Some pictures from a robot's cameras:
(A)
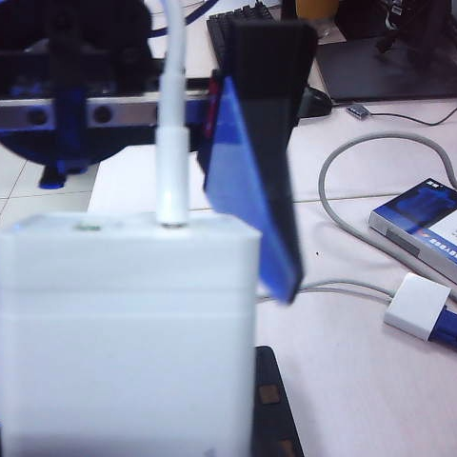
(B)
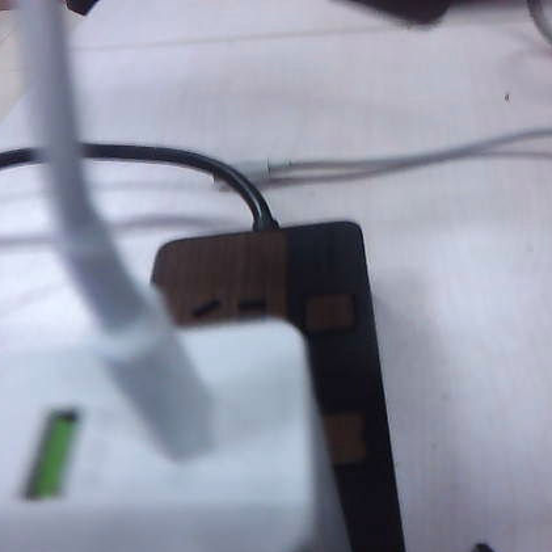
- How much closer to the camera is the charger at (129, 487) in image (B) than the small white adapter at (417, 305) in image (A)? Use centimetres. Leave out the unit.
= 32.7
